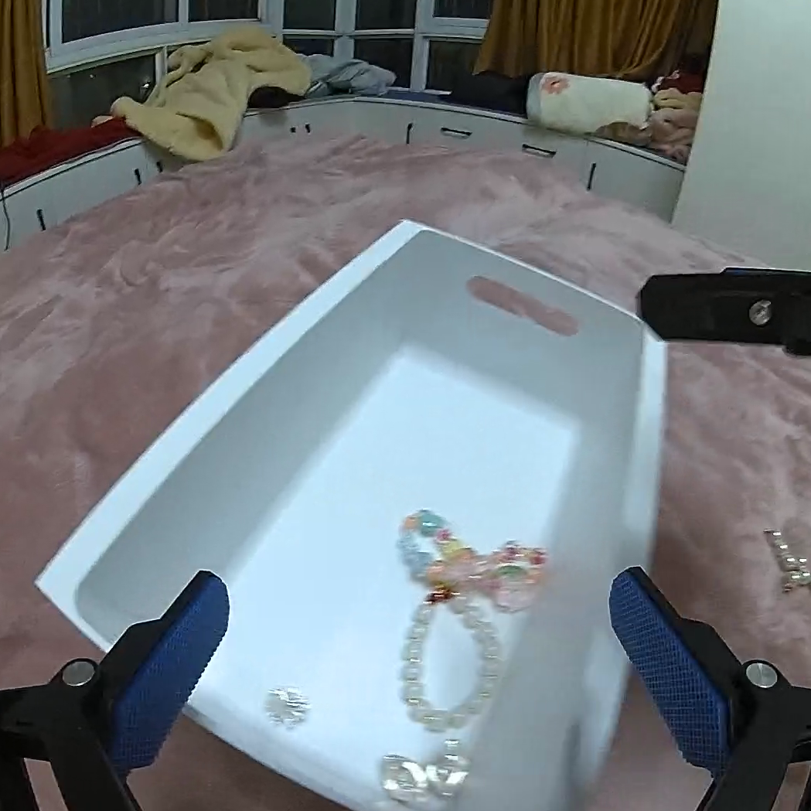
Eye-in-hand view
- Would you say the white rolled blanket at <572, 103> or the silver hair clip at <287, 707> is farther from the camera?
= white rolled blanket
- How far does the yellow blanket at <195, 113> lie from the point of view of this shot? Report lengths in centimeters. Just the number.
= 117.6
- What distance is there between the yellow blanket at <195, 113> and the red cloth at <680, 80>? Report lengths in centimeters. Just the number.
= 172.2
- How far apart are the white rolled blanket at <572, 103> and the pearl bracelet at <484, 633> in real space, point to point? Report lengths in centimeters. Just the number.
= 173.1
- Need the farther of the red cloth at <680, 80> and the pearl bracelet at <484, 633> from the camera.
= red cloth
